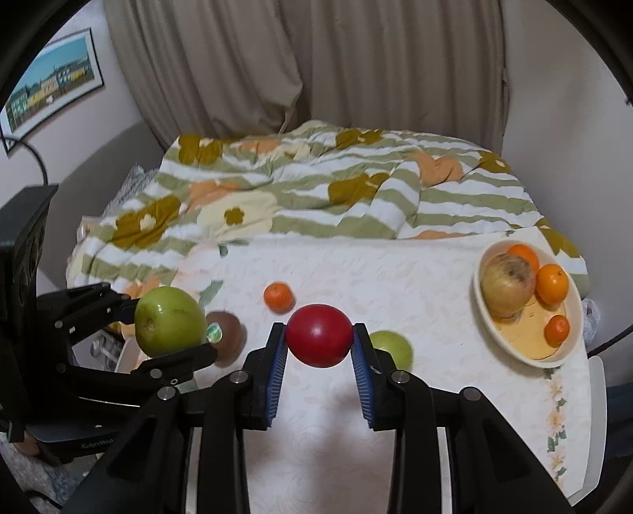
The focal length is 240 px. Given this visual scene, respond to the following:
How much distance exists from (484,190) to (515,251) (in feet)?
1.93

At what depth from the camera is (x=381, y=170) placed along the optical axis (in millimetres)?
788

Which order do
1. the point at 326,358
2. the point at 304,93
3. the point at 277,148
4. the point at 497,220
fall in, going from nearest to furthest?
the point at 326,358, the point at 497,220, the point at 277,148, the point at 304,93

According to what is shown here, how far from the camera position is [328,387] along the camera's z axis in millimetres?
234

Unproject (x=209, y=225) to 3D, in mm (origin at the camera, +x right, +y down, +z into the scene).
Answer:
(-344, -144, 720)

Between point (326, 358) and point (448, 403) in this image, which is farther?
point (326, 358)

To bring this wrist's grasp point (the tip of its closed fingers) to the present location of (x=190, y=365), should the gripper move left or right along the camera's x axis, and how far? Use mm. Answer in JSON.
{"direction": "left", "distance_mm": 77}

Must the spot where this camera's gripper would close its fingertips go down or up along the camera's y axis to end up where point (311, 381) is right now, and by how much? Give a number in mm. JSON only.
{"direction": "down", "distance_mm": 83}

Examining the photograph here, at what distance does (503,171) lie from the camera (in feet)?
2.43

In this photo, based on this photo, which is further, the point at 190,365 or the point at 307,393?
the point at 307,393

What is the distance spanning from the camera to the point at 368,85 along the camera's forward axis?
0.99m

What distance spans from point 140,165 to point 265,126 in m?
0.81

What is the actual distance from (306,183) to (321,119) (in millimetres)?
685

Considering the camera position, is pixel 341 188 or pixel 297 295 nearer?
pixel 297 295

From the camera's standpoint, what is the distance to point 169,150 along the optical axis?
89.1cm

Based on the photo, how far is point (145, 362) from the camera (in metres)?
0.10

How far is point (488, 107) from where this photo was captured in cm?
85.4

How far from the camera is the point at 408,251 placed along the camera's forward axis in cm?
33.3

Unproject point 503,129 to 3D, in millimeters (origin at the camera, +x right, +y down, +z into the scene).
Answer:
(1009, -758, 848)

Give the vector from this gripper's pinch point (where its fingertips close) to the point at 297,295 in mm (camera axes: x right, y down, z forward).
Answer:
(-27, -3, 184)

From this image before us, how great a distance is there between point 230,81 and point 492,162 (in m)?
1.33

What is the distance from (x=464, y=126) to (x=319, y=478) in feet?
5.26

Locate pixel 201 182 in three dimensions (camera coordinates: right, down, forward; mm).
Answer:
(-466, -353, 855)

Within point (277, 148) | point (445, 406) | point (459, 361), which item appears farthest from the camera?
point (277, 148)

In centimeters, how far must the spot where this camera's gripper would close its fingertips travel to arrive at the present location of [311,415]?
14.2

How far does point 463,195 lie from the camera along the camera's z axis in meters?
0.68

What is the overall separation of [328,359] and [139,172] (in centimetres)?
153.6
